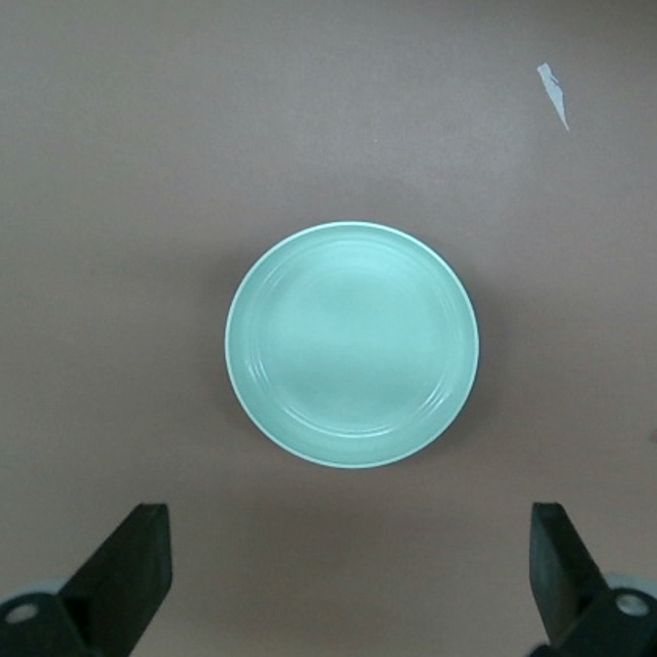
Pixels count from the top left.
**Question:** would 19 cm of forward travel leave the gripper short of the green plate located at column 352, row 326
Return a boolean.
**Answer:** True

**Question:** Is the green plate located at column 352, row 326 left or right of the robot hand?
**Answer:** Left.

